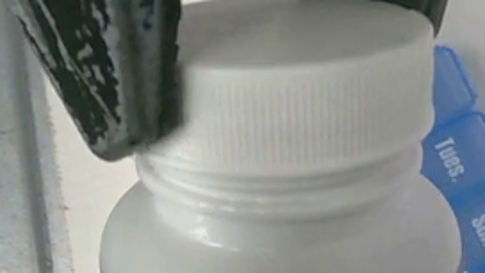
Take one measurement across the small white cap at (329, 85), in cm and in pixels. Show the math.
True size ≈ 2.9 cm
Opposite edges: (182, 85), (430, 85)
Apparent size = 430 − 182 = 248 px
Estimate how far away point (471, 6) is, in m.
0.288
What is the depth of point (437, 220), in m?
0.091
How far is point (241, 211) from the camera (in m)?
0.077
